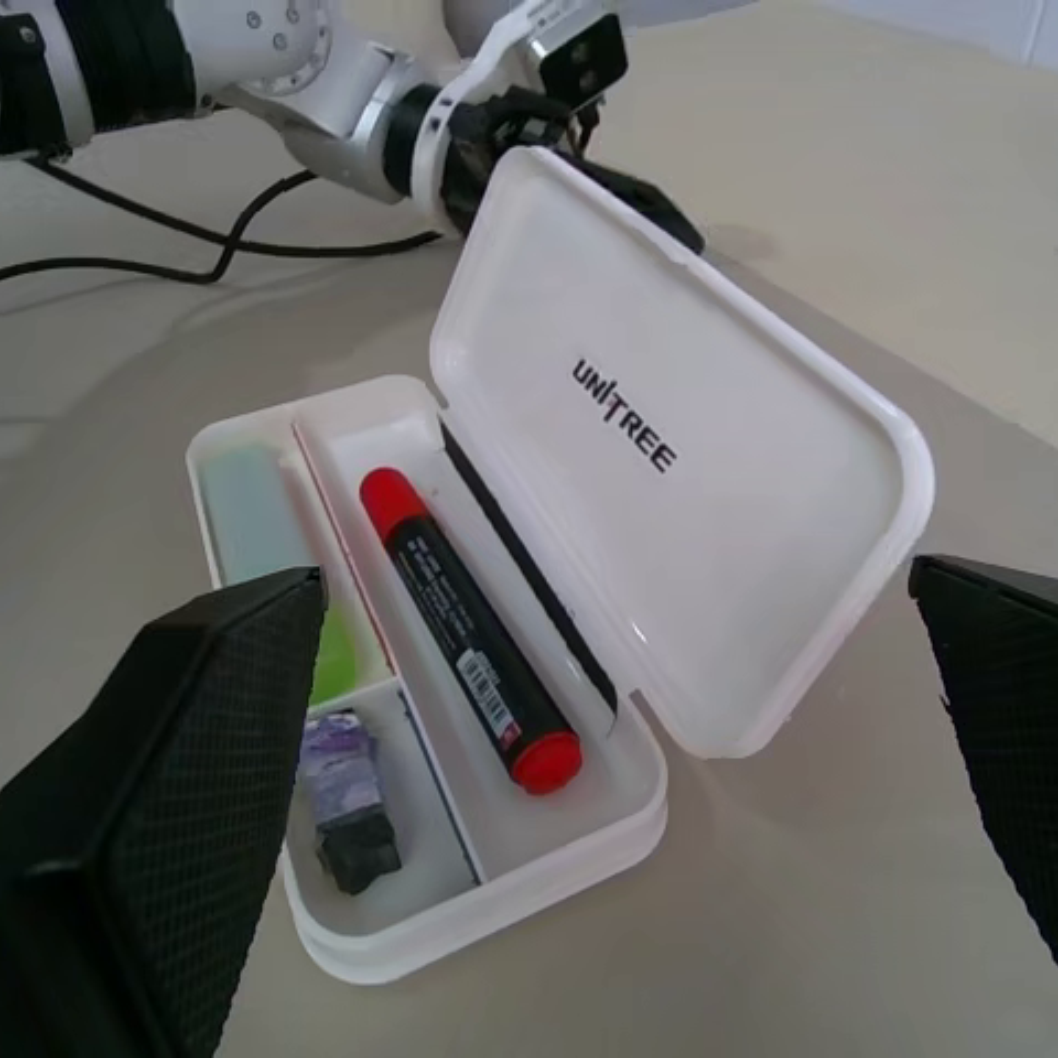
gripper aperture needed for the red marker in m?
0.017 m
